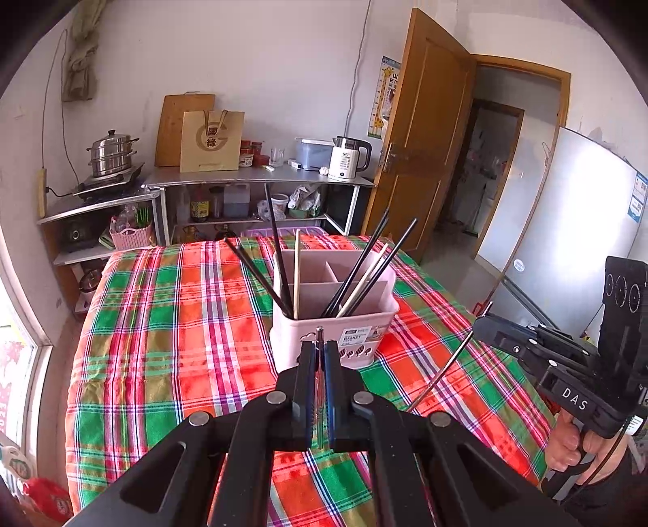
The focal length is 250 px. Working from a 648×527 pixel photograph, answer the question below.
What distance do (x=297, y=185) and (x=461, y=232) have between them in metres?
2.949

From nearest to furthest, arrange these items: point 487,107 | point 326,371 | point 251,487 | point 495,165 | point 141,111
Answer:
point 251,487
point 326,371
point 141,111
point 487,107
point 495,165

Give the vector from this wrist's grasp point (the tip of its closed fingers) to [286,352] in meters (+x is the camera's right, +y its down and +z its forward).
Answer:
(-0.041, 0.048, 0.161)

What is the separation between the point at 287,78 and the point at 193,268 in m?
1.378

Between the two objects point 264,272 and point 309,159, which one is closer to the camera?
point 264,272

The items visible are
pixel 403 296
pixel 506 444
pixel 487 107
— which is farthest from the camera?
pixel 487 107

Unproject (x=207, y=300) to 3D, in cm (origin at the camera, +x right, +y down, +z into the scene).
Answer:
(-19.5, 2.9, 39.6)

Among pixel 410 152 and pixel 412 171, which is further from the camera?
pixel 412 171

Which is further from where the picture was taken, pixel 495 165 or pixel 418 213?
pixel 495 165

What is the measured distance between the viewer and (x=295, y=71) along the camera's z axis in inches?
43.28

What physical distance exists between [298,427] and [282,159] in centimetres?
152.9

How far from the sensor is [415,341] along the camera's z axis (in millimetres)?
403

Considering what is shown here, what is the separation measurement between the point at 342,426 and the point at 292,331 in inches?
7.85

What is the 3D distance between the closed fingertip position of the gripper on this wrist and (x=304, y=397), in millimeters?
52

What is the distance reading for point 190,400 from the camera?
0.250m

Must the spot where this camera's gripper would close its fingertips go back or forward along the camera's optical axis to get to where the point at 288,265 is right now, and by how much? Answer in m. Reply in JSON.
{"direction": "forward", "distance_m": 0.183}

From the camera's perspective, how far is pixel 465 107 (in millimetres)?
1265

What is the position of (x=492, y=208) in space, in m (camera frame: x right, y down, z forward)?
(1.992, -0.877, 2.298)

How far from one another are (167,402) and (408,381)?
33.4 cm

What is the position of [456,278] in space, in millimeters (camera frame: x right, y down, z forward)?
(1306, -48, 2155)

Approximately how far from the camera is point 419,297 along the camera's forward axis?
1.691 feet

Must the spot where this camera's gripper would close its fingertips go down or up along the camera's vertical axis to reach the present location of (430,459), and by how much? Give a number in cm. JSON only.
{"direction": "down", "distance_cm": 1.7}

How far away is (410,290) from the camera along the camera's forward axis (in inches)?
20.99

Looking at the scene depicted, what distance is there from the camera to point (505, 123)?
1.946 m

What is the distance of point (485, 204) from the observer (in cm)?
318.2

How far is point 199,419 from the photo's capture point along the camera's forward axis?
0.064 m

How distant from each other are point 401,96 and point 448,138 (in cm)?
60.1
